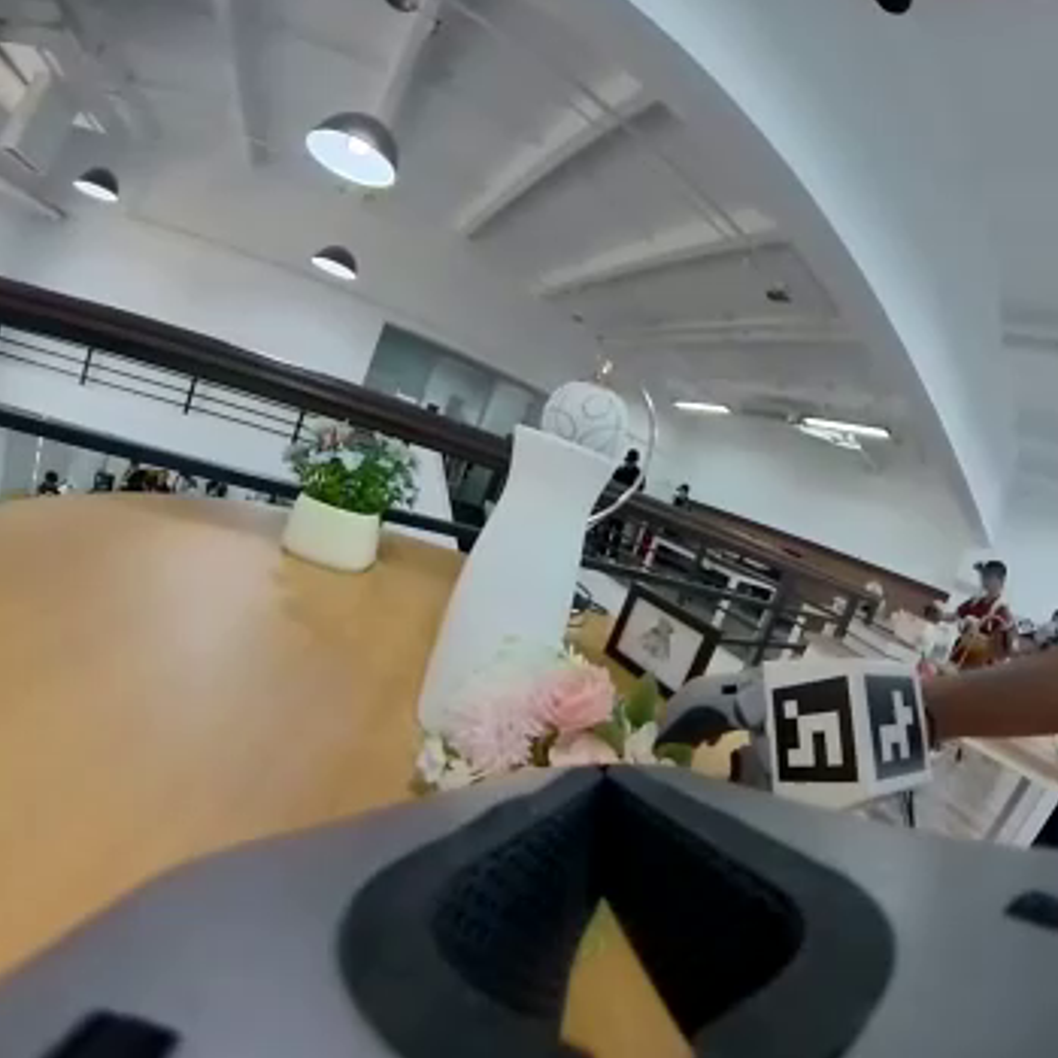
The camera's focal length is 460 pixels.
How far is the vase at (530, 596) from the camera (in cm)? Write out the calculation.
Actual size ≈ 7.8 cm
Edge pixels: (462, 572), (568, 609)
Apparent size = √((568 − 462)² + (609 − 572)²) = 112 px
Distance from the camera = focal length × actual size ÷ apparent size = 460 × 7.8 ÷ 112 = 32.0 cm
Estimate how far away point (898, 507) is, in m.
4.976
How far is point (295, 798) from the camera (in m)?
0.206
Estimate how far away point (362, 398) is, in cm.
76.1
